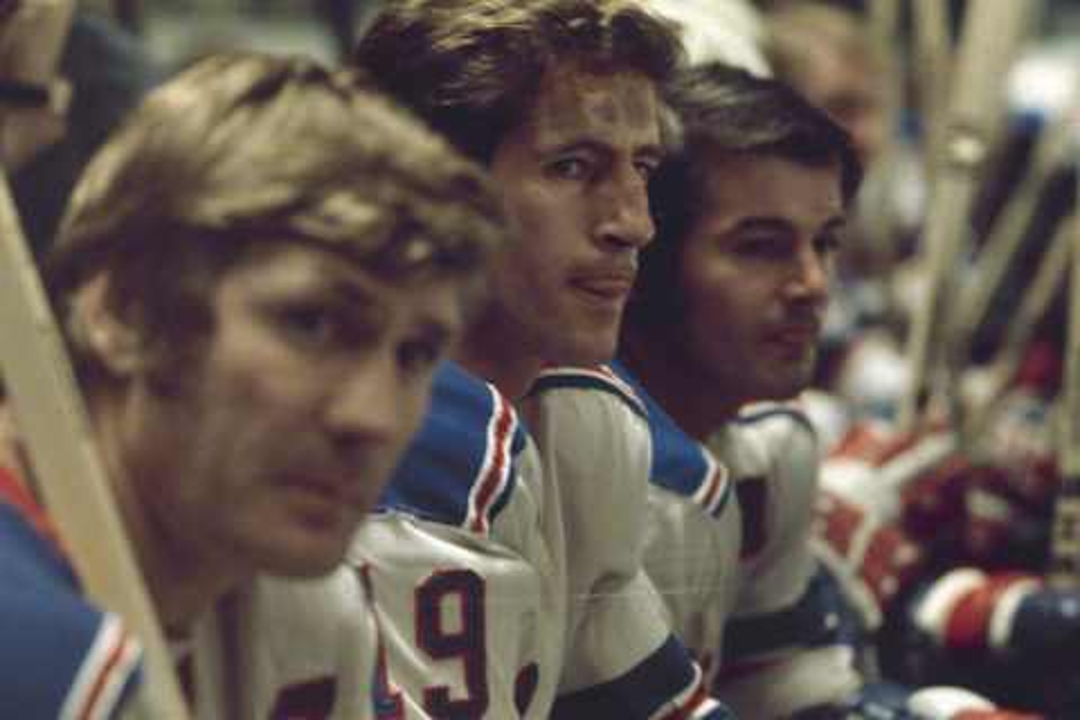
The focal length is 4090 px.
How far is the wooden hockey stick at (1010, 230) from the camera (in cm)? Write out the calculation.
Edges: (1066, 119), (954, 336)
Physical size ≈ 27.1 cm
Apparent size = √((1066 − 954)² + (336 − 119)²) = 244 px
Distance from the camera = focal length × physical size / apparent size = 4090 × 27.1 / 244 = 454.3 cm
